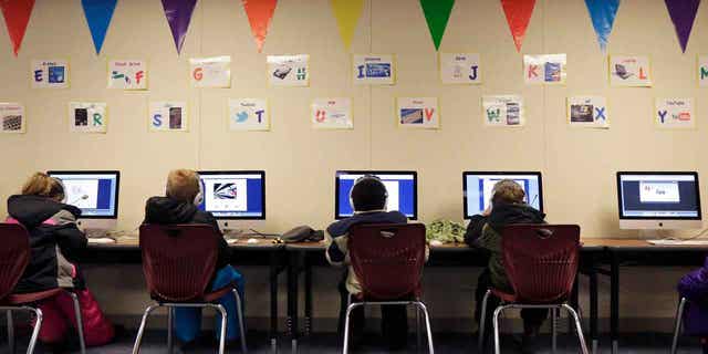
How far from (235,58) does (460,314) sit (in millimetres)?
2277

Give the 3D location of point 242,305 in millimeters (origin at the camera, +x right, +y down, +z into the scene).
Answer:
(-626, 726, 3074)

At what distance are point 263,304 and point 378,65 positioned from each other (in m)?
1.77

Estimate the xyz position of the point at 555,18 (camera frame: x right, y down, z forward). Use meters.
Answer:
(1.35, -1.06, 3.66)

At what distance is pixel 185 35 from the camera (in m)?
3.71

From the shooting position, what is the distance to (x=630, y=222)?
3312 millimetres

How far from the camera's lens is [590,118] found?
3.62 m

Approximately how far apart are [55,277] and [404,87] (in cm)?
232

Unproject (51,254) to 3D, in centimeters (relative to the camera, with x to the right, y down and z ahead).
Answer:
(-150, 39, 271)

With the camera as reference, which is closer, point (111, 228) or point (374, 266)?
point (374, 266)

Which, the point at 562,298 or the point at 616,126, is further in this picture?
the point at 616,126

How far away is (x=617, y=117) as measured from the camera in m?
3.62

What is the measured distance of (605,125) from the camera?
362cm

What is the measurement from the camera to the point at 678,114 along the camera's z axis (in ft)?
11.9

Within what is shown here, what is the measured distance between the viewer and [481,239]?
2844 mm

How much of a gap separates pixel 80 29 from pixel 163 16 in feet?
1.89

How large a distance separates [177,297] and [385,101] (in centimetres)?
188

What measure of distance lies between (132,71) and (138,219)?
3.30 feet

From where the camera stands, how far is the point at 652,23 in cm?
365

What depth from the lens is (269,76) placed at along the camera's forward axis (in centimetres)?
367
